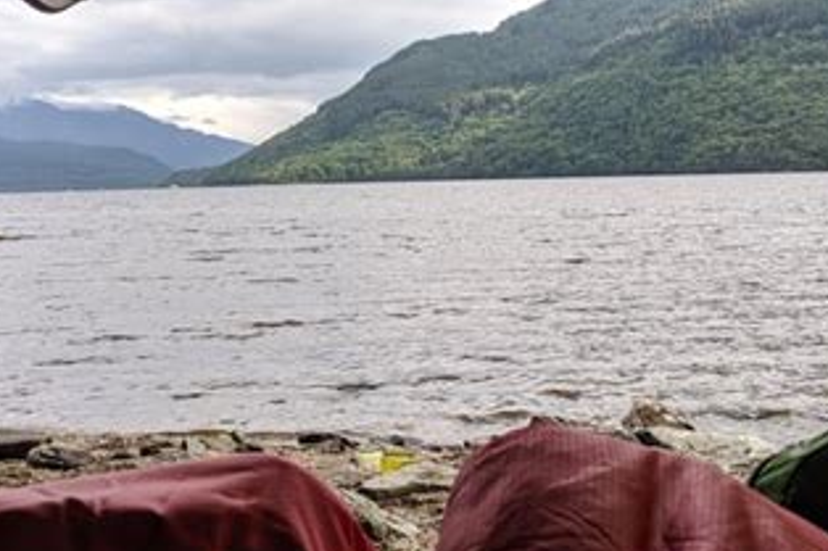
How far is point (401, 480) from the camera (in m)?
4.832
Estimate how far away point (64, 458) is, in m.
5.309
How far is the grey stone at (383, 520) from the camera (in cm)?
392.7
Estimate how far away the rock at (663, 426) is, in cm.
650.8
